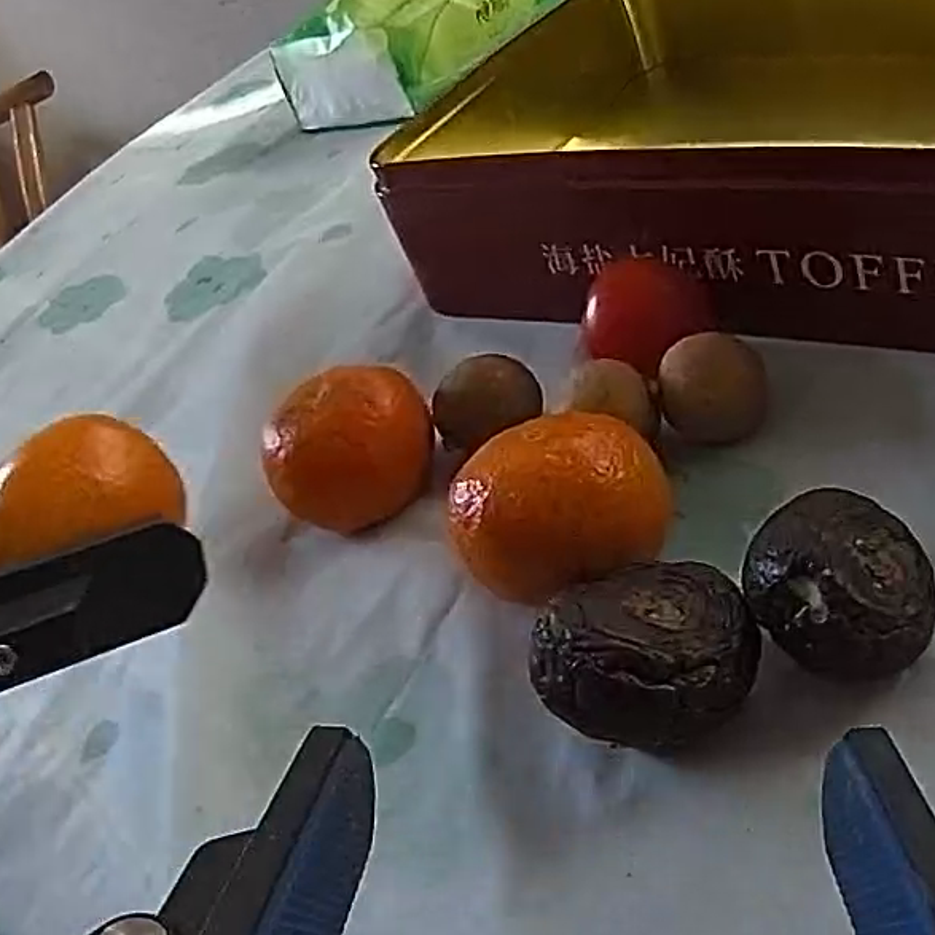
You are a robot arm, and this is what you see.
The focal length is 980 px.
[request] Plotting raw top-origin pixel (x, y) centers on a standard y-up chart, which point sits nearer the chart's bottom, the red tomato @ (641,308) or the dark wrinkled fruit @ (835,574)?
[reply] The red tomato.
[request] If the dark wrinkled fruit @ (835,574) is ranked as more distant from the camera than the red tomato @ (641,308), is that ranking wrong or correct?
[reply] Wrong.
[request] In a horizontally flipped copy of this photo, which side of the orange @ (569,496) would the dark wrinkled fruit @ (835,574) be on: right or left?
[reply] Left.
[request] In the camera's view, should the gripper head left or right to get from the dark wrinkled fruit @ (835,574) to the red tomato @ (641,308)?
[reply] Left.
[request] Would the dark wrinkled fruit @ (835,574) have a smaller row number than the red tomato @ (641,308) in an image array where row 0 is the top?
[reply] No.
